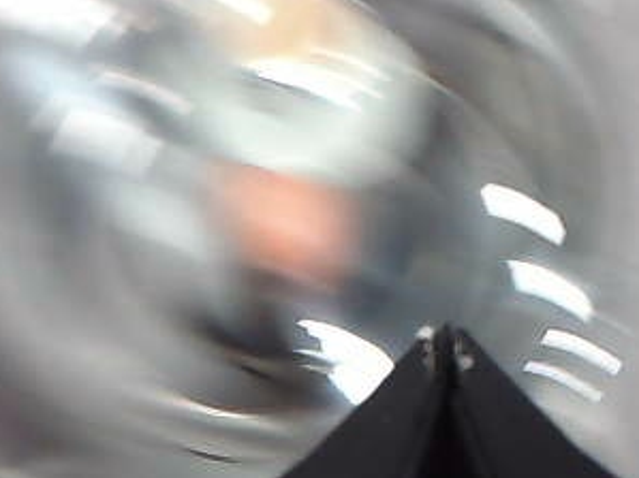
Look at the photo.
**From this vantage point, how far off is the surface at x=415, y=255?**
360 mm

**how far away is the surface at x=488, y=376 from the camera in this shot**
113 mm

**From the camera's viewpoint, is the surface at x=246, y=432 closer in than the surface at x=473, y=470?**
nope

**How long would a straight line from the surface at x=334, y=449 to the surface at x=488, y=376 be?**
24 mm

